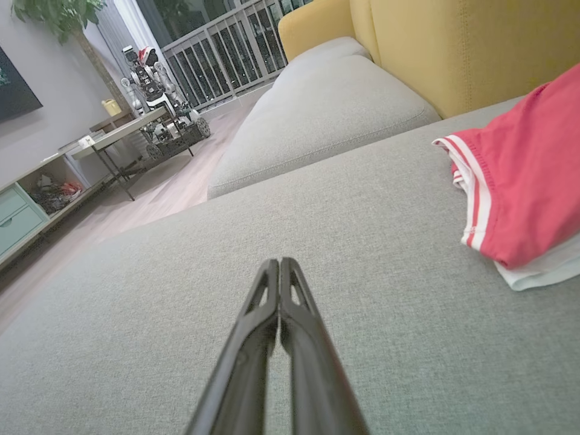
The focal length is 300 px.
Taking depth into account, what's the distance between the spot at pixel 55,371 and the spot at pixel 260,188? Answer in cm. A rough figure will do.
35 cm.
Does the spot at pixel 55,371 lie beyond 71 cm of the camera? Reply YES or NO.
NO.
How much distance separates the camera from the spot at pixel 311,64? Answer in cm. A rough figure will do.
166 cm.
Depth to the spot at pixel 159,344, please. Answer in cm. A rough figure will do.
26 cm.
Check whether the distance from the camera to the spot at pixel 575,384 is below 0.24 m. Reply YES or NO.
YES.
